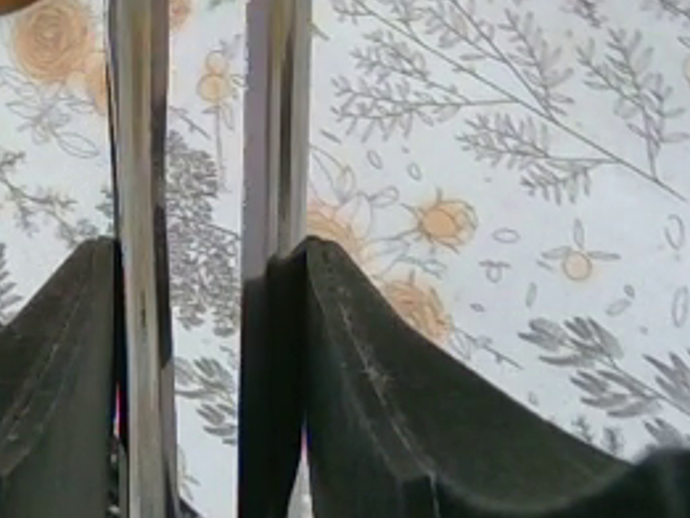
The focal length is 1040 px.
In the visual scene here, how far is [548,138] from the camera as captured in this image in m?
0.370

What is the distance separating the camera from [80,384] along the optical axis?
3.61 inches

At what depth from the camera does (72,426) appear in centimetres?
8.2

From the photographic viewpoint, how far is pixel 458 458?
0.255ft

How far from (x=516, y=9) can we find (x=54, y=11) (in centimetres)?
19.3

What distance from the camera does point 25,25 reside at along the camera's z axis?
1.404 ft

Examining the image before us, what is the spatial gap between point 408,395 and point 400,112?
0.300m

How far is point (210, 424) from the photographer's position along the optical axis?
0.417m

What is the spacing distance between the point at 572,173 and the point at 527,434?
0.963ft

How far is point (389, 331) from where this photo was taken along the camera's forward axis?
0.357 ft

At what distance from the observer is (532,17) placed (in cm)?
36.7

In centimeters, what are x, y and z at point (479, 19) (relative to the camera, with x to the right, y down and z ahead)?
(4.8, -8.6, 37.3)

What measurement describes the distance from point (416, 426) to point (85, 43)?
0.368 m

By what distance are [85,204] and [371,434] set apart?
361mm

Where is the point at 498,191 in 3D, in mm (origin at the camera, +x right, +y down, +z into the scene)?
(53, -25, 376)

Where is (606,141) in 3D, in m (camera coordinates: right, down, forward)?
(0.088, -0.041, 0.364)

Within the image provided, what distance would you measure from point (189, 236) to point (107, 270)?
0.950 ft

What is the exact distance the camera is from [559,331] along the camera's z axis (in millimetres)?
374
